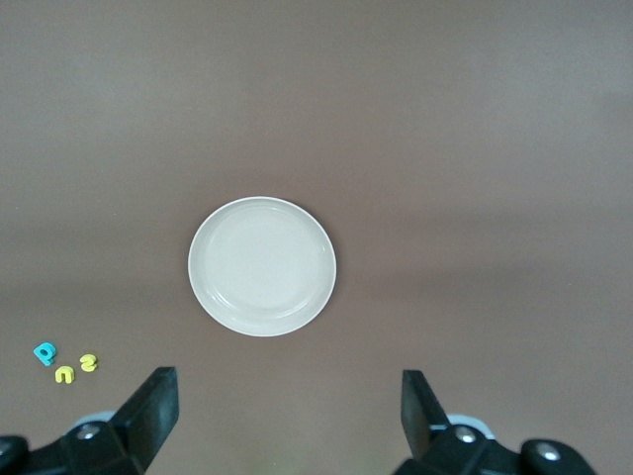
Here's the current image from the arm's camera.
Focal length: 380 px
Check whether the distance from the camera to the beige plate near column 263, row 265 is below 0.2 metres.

nope

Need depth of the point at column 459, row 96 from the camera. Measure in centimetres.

48.6 centimetres

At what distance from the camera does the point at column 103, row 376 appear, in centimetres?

58.5 centimetres

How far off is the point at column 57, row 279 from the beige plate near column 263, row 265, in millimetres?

298 millimetres

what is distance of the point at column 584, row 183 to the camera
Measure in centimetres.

51.4 centimetres

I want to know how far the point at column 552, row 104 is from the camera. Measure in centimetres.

48.8 centimetres

